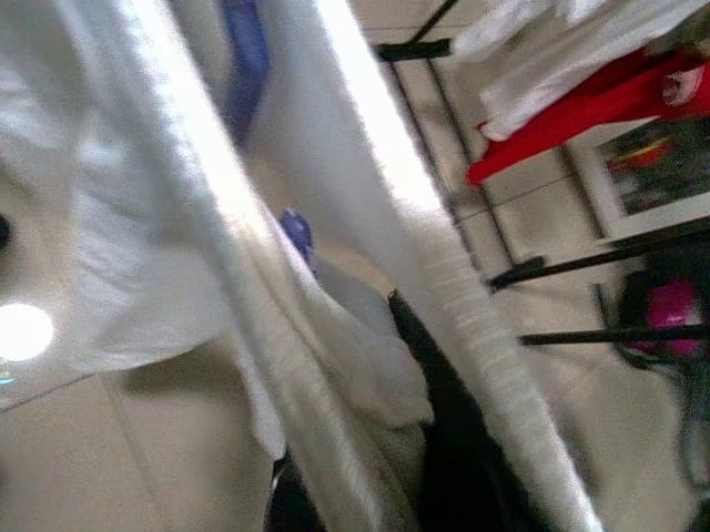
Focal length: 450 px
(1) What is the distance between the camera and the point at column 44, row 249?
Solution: 69.2 centimeters.
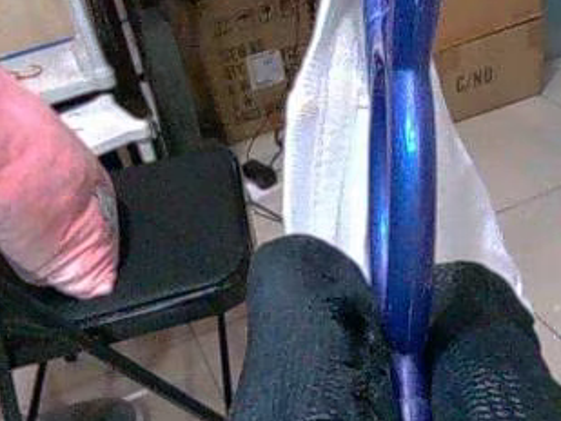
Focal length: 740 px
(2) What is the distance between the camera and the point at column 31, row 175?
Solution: 84.8 centimeters.
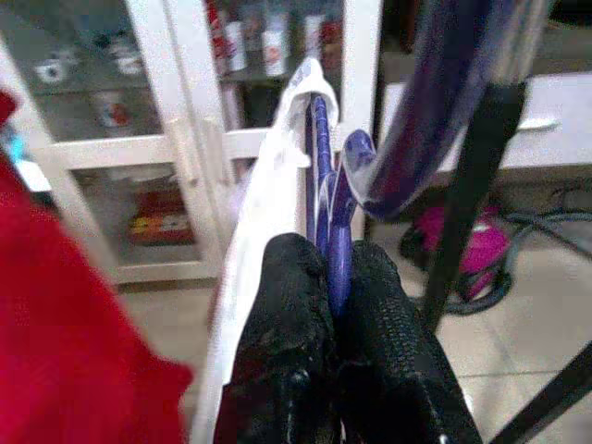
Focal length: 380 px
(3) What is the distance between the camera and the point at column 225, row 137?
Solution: 72.6 centimeters.
